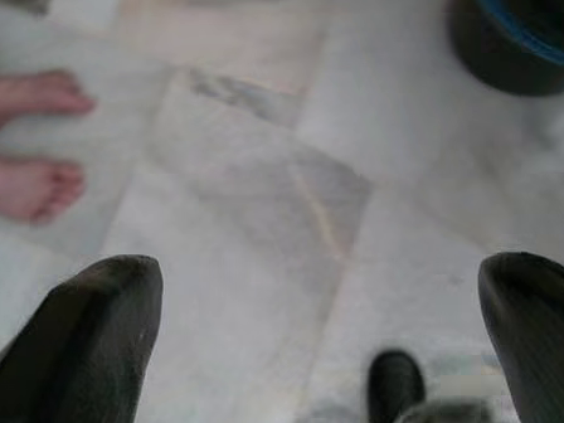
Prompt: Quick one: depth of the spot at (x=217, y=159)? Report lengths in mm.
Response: That's 710 mm.

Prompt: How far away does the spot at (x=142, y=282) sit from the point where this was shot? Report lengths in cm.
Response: It's roughly 9.0 cm from the lens.

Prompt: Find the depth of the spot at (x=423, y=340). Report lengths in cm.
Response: 63.2 cm.

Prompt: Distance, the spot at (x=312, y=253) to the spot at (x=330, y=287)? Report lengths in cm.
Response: They're about 5.0 cm apart.

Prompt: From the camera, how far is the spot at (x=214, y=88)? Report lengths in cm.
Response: About 73.3 cm.

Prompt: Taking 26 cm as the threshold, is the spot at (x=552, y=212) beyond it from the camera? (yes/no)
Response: yes

